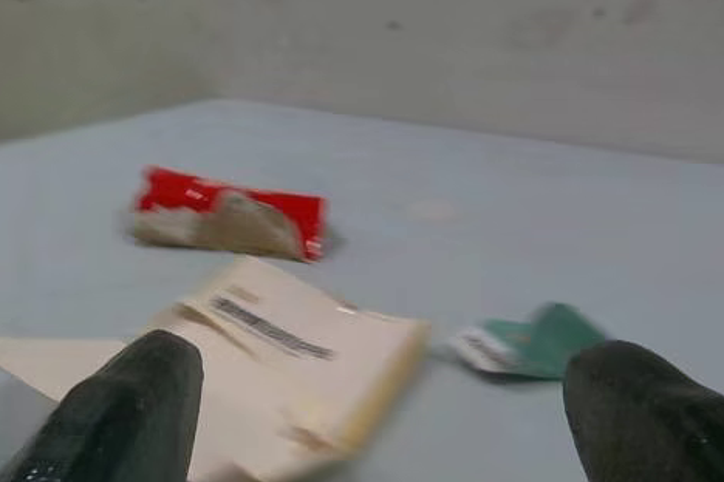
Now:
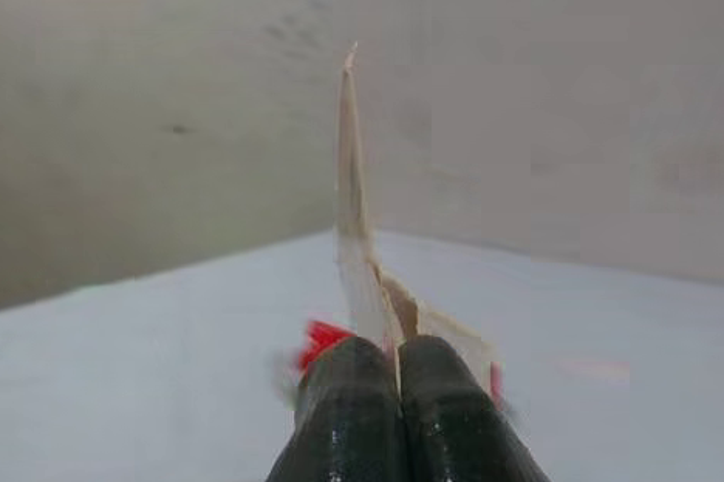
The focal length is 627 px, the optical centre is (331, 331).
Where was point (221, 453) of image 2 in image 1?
[61, 284]
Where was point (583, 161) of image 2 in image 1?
[436, 22]
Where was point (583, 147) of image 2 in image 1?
[435, 8]
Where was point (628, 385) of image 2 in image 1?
[448, 216]
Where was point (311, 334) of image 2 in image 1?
[150, 178]
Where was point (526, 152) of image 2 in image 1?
[380, 14]
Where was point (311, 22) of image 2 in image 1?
out of view
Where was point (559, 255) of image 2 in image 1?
[416, 119]
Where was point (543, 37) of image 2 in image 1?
out of view
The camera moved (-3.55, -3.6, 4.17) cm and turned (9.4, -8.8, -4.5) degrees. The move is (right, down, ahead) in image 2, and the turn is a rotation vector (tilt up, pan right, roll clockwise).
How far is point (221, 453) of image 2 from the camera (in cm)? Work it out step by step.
Same point in image 1: (61, 284)
Lens distortion: small
Corrected for the turn = (61, 284) rotated by (-9.4, 8.8, 4.5) degrees = (169, 371)
Disparity in y = 371 − 453 = -82 px
Pixels from centre = 371 − 331 = 40 px
Depth = (focal length × move down − pixels from centre × move ahead) / disparity = (627 × (-3.6) − 40 × 4.17) / (-82) = (-2257.2 − 166.8) / (-82) = -2424 / (-82) = 29.6 cm
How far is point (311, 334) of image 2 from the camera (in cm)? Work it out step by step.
Same point in image 1: (150, 178)
Lens distortion: small
Corrected for the turn = (150, 178) rotated by (-9.4, 8.8, 4.5) degrees = (262, 278)
Disparity in y = 278 − 334 = -56 px
Pixels from centre = 278 − 331 = -53 px
Depth = (focal length × move down − pixels from centre × move ahead) / disparity = (627 × (-3.6) − (-53) × 4.17) / (-56) = (-2257.2 − (-221.01)) / (-56) = -2036.19 / (-56) = 36.4 cm
